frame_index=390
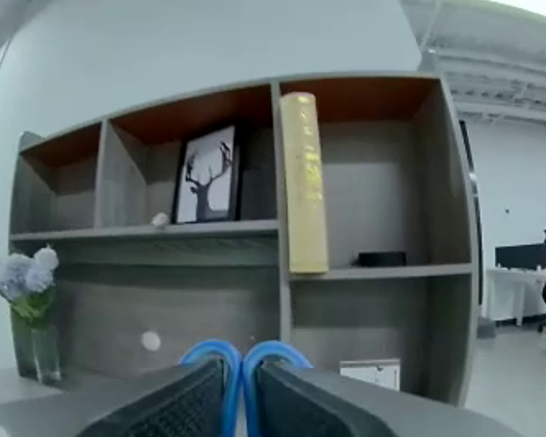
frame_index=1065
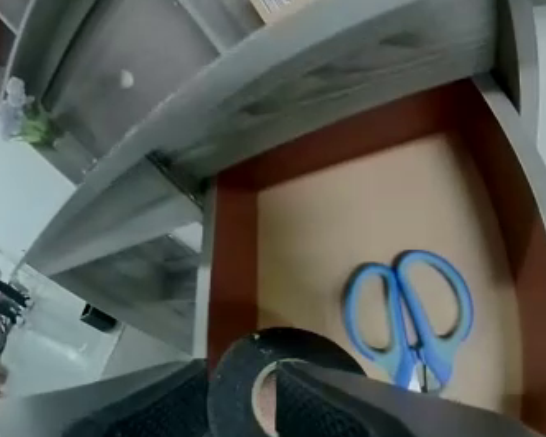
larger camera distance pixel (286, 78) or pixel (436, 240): Pixel (436, 240)
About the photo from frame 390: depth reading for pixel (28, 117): 70 cm
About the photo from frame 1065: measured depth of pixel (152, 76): 51 cm
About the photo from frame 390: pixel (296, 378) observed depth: 9 cm
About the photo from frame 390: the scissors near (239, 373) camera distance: 11 cm
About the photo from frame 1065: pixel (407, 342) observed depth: 12 cm
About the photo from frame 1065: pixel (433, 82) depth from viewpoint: 11 cm
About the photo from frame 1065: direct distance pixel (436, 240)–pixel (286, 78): 12 cm
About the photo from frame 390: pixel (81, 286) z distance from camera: 50 cm
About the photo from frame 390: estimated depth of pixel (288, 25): 52 cm
